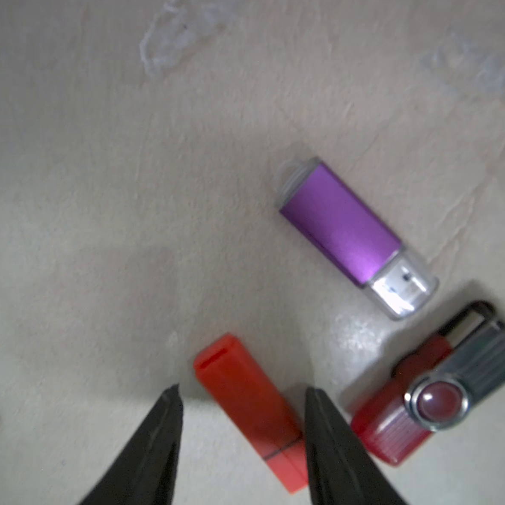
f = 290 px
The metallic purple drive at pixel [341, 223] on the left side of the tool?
No

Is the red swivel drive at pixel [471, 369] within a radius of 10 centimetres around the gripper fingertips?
Yes

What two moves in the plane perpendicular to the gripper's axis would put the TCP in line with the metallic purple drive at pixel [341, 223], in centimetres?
The sideways and vertical offset from the gripper's axis to the metallic purple drive at pixel [341, 223] is 2.5 centimetres right and 5.7 centimetres up.

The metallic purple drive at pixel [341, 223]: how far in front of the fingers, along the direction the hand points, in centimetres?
0.9 centimetres more.

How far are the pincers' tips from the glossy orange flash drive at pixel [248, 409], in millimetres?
The fingertips are 7 millimetres from the glossy orange flash drive at pixel [248, 409].

